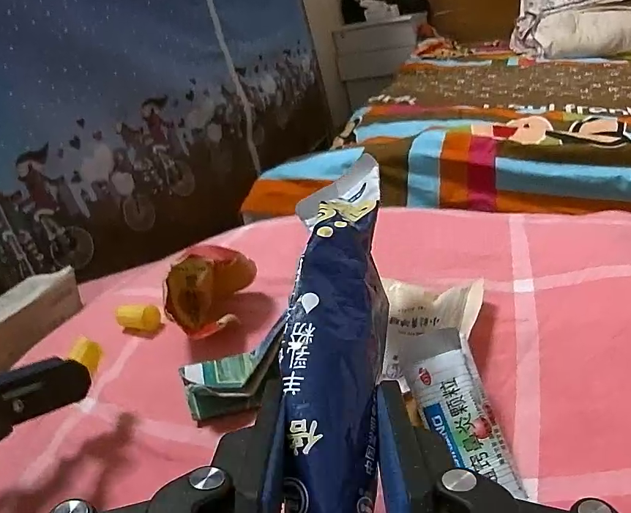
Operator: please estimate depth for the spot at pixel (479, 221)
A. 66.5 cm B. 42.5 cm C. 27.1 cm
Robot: C
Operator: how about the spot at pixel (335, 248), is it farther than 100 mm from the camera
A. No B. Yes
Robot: B
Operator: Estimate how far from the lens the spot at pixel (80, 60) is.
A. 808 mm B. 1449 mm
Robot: A
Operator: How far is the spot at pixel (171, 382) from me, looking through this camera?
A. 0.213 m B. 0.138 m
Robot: A
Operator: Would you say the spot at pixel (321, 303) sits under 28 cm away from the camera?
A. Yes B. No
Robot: A
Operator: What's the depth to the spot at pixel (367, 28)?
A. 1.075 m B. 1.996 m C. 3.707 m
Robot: B
